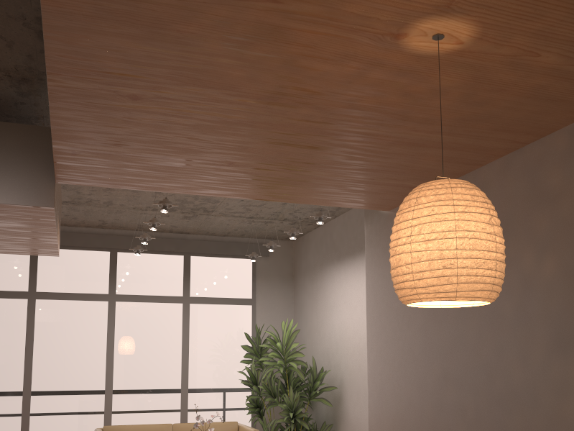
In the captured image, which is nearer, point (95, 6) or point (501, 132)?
point (95, 6)

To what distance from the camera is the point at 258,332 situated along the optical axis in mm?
8631

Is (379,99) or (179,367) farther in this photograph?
(179,367)

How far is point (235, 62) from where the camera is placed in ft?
8.94

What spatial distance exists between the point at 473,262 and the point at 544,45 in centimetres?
103

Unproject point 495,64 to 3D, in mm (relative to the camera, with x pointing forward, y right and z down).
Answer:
(2732, 876, -630)

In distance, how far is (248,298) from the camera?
30.4 feet

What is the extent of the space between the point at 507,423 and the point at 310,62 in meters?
2.37

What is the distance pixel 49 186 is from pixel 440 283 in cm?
321

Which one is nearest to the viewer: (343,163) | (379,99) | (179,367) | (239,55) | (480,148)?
(239,55)

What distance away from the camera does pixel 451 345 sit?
4.22 meters

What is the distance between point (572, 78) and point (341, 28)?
113 centimetres

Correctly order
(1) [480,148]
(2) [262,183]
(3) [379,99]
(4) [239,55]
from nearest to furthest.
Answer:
1. (4) [239,55]
2. (3) [379,99]
3. (1) [480,148]
4. (2) [262,183]

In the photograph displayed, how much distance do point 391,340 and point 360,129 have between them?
2187 mm

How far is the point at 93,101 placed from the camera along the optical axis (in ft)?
10.2

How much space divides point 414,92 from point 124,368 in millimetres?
6711

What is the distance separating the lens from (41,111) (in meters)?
4.80

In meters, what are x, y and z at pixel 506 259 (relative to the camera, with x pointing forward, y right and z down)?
(3.77, 1.31, 0.26)

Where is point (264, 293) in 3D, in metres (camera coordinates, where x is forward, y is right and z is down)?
(9.37, -0.34, 1.16)

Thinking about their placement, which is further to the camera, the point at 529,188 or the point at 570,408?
the point at 529,188

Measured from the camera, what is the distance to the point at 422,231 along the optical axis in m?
2.17

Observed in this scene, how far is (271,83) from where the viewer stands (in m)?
2.91

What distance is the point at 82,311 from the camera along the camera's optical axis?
334 inches
